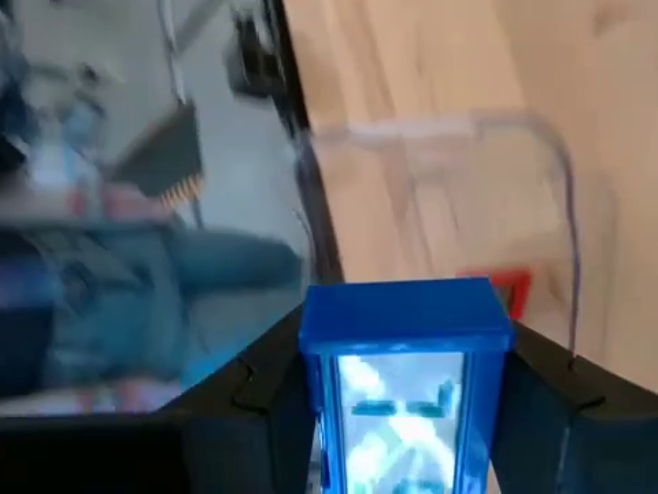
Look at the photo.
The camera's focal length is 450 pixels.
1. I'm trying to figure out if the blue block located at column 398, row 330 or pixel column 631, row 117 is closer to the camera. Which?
blue block located at column 398, row 330
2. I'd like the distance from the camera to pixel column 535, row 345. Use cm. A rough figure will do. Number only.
8
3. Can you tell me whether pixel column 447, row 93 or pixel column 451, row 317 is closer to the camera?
pixel column 451, row 317
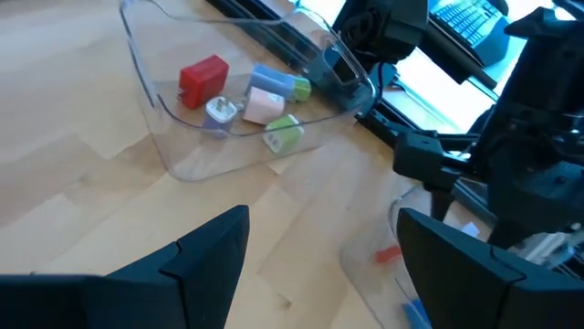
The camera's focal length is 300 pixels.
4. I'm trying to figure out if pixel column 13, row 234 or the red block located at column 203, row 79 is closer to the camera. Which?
pixel column 13, row 234
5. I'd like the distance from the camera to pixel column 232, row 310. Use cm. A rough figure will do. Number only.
27
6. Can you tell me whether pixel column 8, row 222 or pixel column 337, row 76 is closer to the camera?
pixel column 8, row 222
